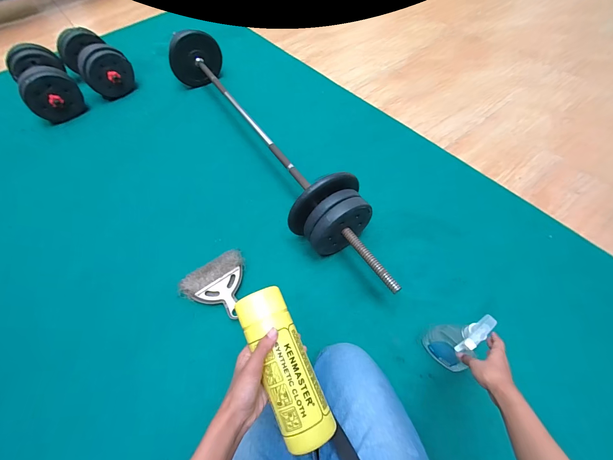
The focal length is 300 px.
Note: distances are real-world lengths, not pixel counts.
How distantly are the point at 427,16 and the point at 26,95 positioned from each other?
174.9 centimetres

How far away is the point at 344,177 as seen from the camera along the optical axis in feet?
2.42

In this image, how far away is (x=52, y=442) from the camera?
72.5 centimetres

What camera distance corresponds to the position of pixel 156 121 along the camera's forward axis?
1250 mm

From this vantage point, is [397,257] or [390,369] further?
[397,257]

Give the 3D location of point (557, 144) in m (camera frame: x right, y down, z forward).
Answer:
(0.877, -0.299, 1.066)

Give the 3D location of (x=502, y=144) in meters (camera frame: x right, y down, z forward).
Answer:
(0.680, -0.296, 1.054)

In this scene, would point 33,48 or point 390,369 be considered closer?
point 390,369

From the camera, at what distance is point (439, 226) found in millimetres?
930

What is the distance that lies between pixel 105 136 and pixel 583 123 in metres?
1.83

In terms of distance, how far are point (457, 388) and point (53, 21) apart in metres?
2.39

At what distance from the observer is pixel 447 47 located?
1420 millimetres

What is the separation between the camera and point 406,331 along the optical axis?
728 millimetres

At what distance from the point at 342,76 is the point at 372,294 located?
3.206ft

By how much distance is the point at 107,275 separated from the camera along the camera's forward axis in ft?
3.28

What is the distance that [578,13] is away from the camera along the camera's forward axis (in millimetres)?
1464

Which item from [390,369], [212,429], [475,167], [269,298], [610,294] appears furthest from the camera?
[475,167]

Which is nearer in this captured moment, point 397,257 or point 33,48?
point 397,257

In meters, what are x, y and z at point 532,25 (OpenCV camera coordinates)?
(1.081, -0.977, 1.456)

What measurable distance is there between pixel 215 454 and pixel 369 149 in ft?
3.16

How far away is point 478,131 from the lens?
110.7 cm

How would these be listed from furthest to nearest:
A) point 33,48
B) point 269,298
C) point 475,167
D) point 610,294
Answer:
point 33,48
point 475,167
point 610,294
point 269,298

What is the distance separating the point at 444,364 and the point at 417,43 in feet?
4.65
